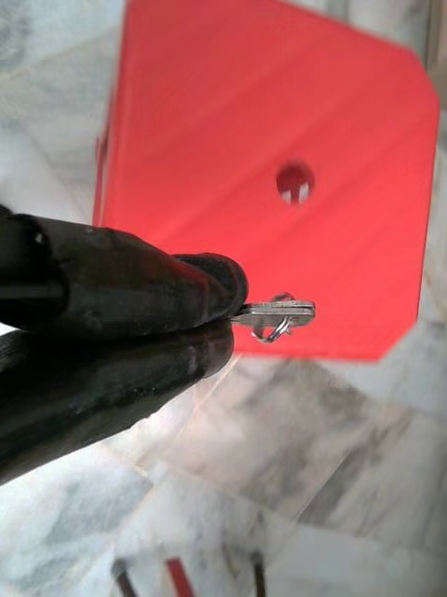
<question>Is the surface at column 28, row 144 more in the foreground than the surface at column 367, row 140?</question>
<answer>no</answer>
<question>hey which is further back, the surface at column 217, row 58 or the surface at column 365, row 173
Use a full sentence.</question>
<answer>Between the surface at column 217, row 58 and the surface at column 365, row 173, the more distant from the lens is the surface at column 365, row 173.</answer>
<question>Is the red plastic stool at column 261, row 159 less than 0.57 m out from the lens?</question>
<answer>yes</answer>
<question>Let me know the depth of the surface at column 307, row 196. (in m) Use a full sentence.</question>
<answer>The distance between the lens and the surface at column 307, row 196 is 0.284 m.</answer>
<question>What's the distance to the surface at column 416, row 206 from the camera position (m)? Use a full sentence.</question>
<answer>From the lens, the surface at column 416, row 206 is about 0.316 m away.</answer>
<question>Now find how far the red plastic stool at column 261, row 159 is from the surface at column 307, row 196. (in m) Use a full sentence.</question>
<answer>The estimated distance from the red plastic stool at column 261, row 159 to the surface at column 307, row 196 is 0.045 m.</answer>
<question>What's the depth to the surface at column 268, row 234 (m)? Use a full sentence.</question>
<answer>The camera is separated from the surface at column 268, row 234 by 0.274 m.</answer>
